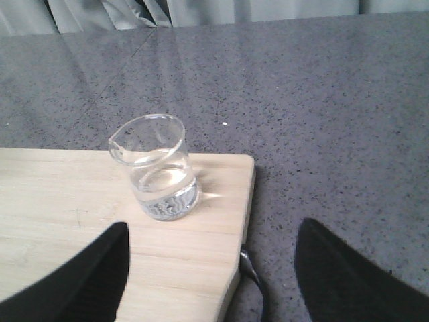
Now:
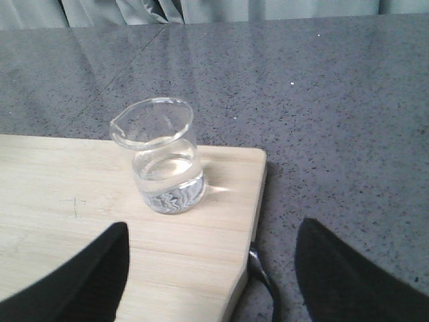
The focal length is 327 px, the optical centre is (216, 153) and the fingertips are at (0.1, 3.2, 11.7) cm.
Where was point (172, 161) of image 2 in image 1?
[167, 171]
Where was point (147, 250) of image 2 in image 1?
[147, 255]
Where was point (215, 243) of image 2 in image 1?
[209, 246]
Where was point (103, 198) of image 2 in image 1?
[104, 207]
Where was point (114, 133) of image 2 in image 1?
[113, 149]
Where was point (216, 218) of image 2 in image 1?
[209, 223]
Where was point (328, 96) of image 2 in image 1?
[311, 100]
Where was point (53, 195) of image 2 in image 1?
[57, 206]
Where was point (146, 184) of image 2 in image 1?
[144, 194]
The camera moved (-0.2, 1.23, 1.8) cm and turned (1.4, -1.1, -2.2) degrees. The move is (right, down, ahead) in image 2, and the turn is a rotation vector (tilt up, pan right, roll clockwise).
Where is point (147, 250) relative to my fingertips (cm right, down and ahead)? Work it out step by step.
Match in image 1: (147, 255)
Lens distortion: small
Corrected for the turn = (147, 255) rotated by (-1.4, 1.1, 2.2) degrees = (149, 261)
Disparity in y = 261 - 250 = 11 px
Pixels from centre = 261 - 153 = 108 px
Depth = (focal length · move down - pixels from centre · move ahead) / disparity = (327 · 1.23 - 108 · 1.8) / 11 = (402.21 - 194.4) / 11 = 207.81 / 11 = 18.9 cm
Right of the camera = (x - centre x) · depth / focal length = (147 - 216) · 18.9 / 327 = -4.0 cm
Down from the camera = (y - centre y) · depth / focal length = (250 - 153) · 18.9 / 327 = 5.6 cm
From the fingertips = (right, down, depth) - fingertips = (-4.0, 5.6, 18.9) - (0.1, 3.2, 11.7) = (-4.1, 2.4, 7.2) cm
Is that point where the fingertips would close? no
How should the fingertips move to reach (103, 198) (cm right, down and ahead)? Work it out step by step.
Match in image 1: (104, 207)
Lens distortion: small
Corrected for the turn = (104, 207) rotated by (-1.4, 1.1, 2.2) degrees = (108, 211)
Disparity in y = 211 - 198 = 13 px
Pixels from centre = 211 - 153 = 58 px
Depth = (focal length · move down - pixels from centre · move ahead) / disparity = (327 · 1.23 - 58 · 1.8) / 13 = (402.21 - 104.4) / 13 = 297.81 / 13 = 22.9 cm
Right of the camera = (x - centre x) · depth / focal length = (103 - 216) · 22.9 / 327 = -7.9 cm
Down from the camera = (y - centre y) · depth / focal length = (198 - 153) · 22.9 / 327 = 3.2 cm
From the fingertips = (right, down, depth) - fingertips = (-7.9, 3.2, 22.9) - (0.1, 3.2, 11.7) = (-8.0, 0.0, 11.2) cm
Is that point where the fingertips would close? no
